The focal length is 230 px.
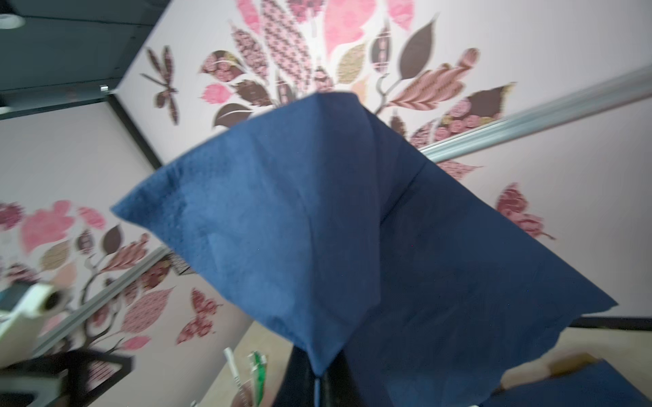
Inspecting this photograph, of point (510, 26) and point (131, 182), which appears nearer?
point (510, 26)

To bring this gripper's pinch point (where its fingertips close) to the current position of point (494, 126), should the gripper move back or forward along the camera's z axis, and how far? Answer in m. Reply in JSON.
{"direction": "forward", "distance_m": 0.293}

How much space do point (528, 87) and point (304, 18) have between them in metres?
0.410

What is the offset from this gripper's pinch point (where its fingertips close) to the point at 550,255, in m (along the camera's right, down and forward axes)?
(0.151, -0.013, 0.052)

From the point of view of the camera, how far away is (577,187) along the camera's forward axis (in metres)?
0.412

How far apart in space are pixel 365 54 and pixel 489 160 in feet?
1.015

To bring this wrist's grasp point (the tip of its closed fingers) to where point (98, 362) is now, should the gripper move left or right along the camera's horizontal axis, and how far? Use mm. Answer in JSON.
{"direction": "left", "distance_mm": 274}

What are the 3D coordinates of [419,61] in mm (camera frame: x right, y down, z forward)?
(186, -220, 409)

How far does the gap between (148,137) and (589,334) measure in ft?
4.169

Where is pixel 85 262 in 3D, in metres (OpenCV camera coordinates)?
(-0.667, 0.188, 0.659)

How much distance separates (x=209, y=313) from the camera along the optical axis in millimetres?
893

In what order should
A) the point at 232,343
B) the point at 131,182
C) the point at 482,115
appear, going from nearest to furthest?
the point at 482,115 → the point at 131,182 → the point at 232,343

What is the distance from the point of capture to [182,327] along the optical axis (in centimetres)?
81.1

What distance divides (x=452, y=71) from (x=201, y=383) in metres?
1.141

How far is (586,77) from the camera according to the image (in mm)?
340

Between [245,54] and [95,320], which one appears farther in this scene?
[95,320]

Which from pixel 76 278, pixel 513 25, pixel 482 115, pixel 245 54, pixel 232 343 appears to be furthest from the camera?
pixel 232 343

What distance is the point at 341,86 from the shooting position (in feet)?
1.581

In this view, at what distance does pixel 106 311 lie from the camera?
0.669m

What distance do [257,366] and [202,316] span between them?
18.99 inches

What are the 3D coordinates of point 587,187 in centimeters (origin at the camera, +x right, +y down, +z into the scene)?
(48.4, -0.9, 40.7)

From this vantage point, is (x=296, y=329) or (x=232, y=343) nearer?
(x=296, y=329)

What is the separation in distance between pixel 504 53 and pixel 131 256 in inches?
41.62

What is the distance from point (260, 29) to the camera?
49.2 centimetres

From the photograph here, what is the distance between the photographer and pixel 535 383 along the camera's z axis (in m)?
0.375

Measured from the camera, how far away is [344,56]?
1.486ft

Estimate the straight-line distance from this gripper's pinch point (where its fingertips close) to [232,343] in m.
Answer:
1.050
